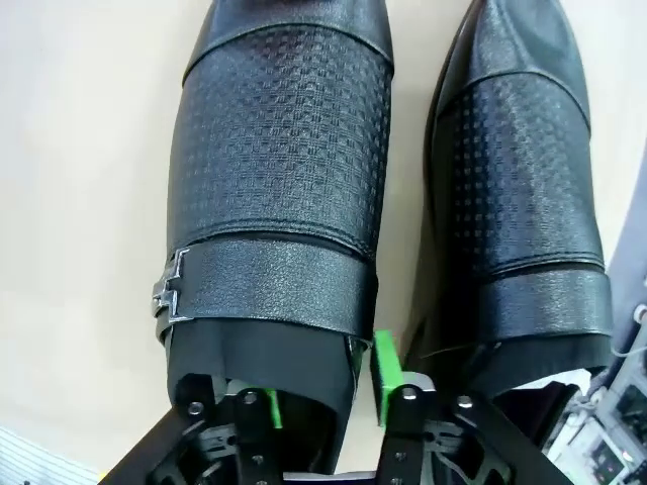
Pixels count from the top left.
From this vantage point, how far off is the spot at pixel <298, 277>?
A) 3.9 inches
B) 1.8 inches
C) 0.9 inches
D) 0.4 inches
=> A)
Depth check: is the spot at pixel <402, 77> in front of the spot at pixel <337, 327> from the camera's point of view?
A) Yes
B) No
=> B)
Am I right that the spot at pixel <147, 415> is closer to the camera than the spot at pixel <314, 167>, or not?
A) No
B) Yes
=> A)
